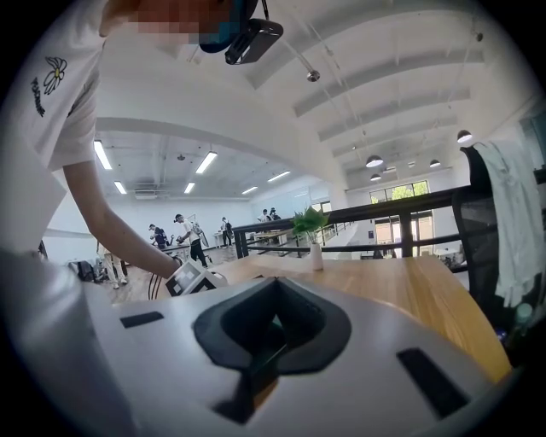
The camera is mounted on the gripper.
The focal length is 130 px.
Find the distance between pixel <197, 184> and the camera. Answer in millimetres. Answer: 5049 millimetres.
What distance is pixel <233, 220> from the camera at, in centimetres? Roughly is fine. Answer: 563 centimetres.
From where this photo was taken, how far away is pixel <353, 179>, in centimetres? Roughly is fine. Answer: 537 centimetres.
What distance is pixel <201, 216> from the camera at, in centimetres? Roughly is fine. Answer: 507 centimetres.
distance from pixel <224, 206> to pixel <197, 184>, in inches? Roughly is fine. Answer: 61 inches.
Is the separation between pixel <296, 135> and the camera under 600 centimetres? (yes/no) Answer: Yes.
